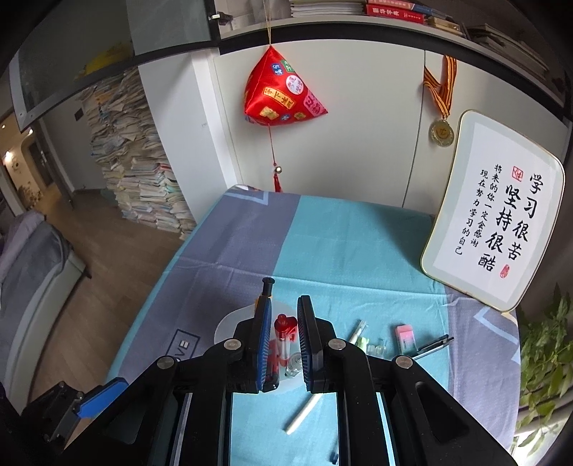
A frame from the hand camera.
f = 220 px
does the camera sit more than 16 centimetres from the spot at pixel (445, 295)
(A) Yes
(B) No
A
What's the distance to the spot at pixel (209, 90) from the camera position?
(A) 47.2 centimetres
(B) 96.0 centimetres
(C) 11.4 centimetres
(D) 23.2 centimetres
A
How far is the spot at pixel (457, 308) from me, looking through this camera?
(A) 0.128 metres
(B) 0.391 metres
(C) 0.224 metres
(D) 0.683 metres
C
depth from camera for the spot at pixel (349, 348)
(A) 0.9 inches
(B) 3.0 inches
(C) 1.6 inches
B
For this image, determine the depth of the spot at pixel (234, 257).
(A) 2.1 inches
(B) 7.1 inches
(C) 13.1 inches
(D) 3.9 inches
C
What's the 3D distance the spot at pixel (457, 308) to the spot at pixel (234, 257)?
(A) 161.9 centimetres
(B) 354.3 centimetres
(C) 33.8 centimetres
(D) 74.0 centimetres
C
